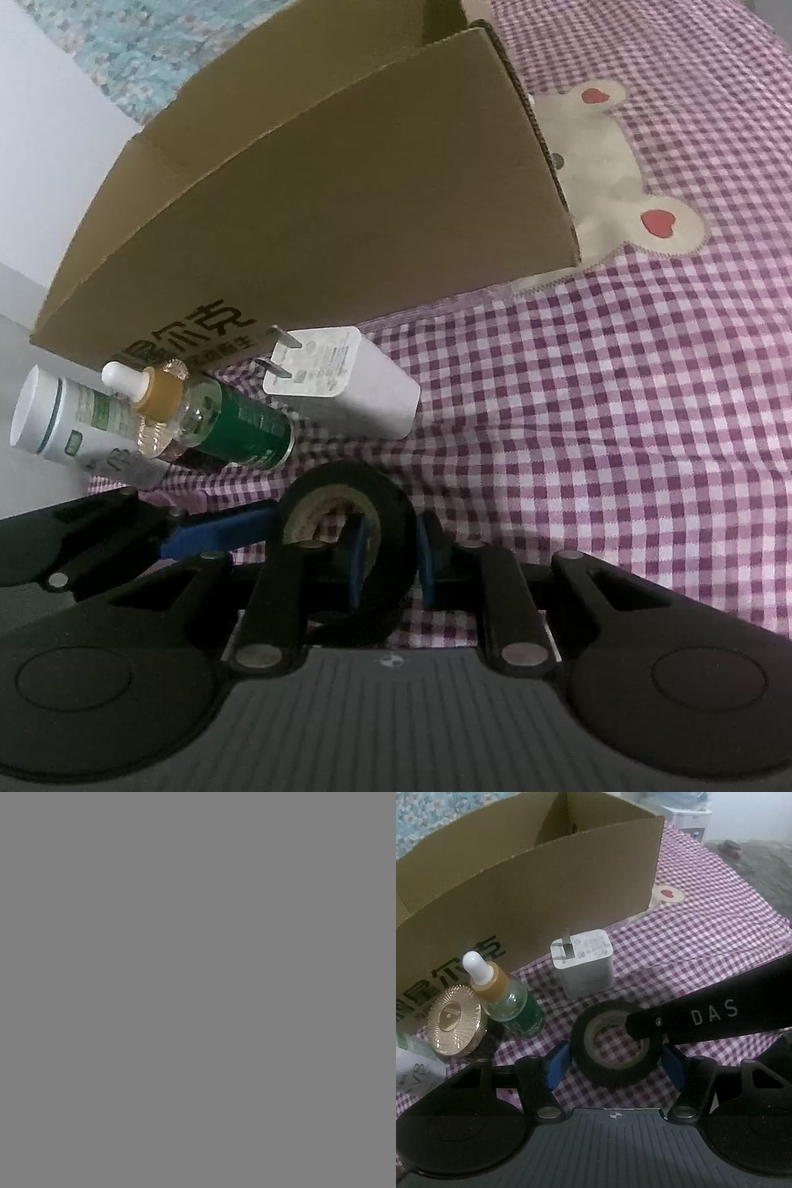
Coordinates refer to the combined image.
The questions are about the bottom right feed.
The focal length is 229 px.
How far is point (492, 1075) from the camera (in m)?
0.078
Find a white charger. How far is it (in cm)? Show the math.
Position in the image: (584, 965)
Endpoints: (556, 970), (613, 952)
Size in the image = √((613 − 556)² + (970 − 952)²) = 60 px
True size ≈ 3.9 cm
Depth = focal length × true size / size in the image = 229 × 3.9 / 60 = 14.9 cm
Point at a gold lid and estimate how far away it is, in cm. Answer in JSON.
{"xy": [454, 1023], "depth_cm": 13.0}
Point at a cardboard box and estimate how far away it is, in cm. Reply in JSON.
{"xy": [524, 898], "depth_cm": 13.9}
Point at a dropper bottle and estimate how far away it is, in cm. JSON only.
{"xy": [506, 999], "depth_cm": 12.0}
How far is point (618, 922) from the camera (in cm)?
22.0
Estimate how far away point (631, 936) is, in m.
0.212
